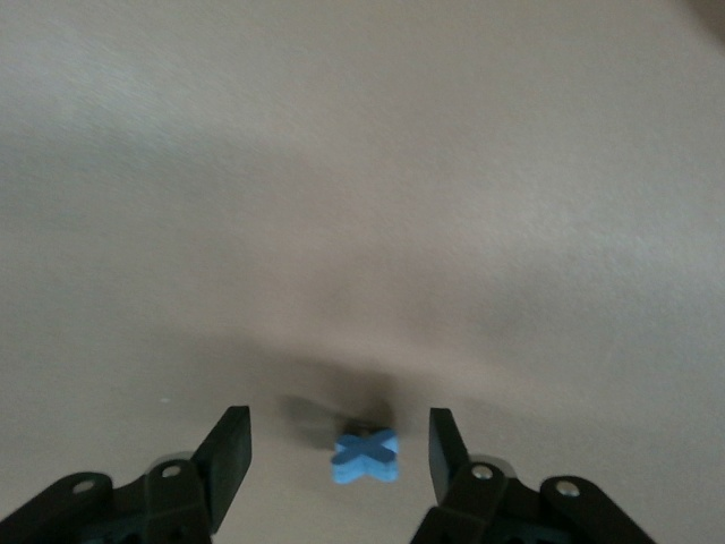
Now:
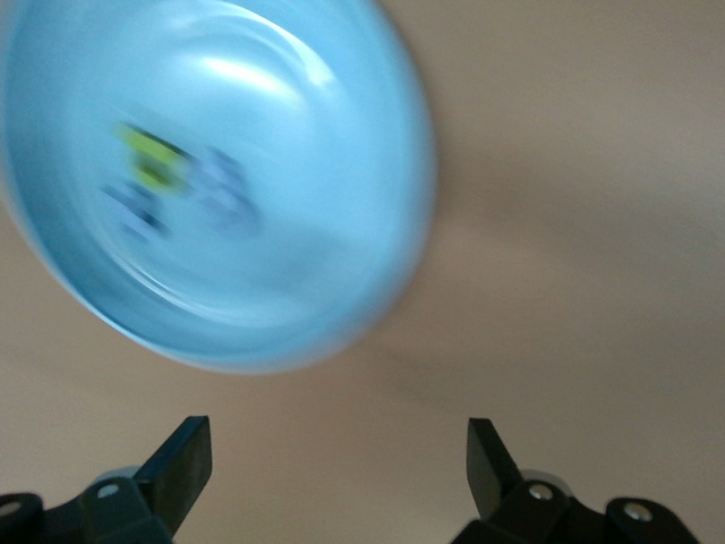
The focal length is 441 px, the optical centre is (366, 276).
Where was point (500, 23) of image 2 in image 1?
out of view
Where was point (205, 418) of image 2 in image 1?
on the gripper
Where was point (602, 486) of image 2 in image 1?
[28, 418]
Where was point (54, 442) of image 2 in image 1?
out of view
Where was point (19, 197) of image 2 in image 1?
out of view
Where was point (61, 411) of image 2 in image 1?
out of view
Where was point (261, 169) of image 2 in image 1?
out of view
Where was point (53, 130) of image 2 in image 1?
out of view
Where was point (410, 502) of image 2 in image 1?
out of view
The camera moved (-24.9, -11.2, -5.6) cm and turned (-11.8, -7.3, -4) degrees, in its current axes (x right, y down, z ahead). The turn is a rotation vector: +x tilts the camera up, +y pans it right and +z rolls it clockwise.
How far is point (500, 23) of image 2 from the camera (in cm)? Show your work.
In image 1: out of view, so can't triangulate
Depth by eye: about 17.8 cm
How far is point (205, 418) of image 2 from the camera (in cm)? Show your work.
In image 1: it moves with the camera, so can't triangulate
Depth by eye: about 14.7 cm
